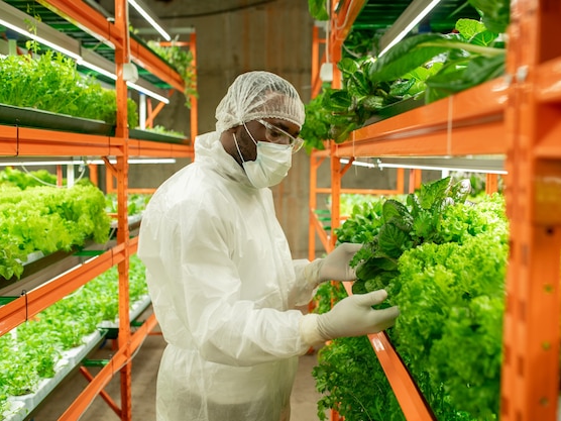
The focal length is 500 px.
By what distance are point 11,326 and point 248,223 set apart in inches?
49.4

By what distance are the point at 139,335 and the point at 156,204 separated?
277 cm

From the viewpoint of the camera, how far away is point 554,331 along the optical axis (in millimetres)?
764

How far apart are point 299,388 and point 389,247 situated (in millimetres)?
3714

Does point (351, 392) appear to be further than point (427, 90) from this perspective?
Yes

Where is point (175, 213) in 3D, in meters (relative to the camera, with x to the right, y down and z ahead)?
(-0.46, 0.01, 2.19)

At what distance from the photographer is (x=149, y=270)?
96.5 inches

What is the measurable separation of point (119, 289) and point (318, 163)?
3680mm

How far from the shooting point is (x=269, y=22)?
339 inches

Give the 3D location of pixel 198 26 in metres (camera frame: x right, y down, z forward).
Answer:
(-1.42, -3.17, 8.68)

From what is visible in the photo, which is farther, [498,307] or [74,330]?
[74,330]

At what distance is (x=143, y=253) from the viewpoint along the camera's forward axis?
7.91 feet

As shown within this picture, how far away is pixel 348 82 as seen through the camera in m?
2.32

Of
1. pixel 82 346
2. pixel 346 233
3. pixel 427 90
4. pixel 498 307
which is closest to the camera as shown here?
pixel 498 307

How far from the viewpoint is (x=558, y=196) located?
2.48ft

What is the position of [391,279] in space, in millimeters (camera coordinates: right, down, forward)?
(388, 238, 1749)

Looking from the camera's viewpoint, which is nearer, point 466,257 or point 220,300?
point 466,257

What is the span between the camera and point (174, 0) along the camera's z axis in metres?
8.56

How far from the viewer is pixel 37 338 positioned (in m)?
3.47

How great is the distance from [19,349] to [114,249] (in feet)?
3.18

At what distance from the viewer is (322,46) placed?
8.90 metres

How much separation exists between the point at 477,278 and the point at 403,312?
23cm

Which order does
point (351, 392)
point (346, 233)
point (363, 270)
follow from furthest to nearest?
point (346, 233) → point (351, 392) → point (363, 270)
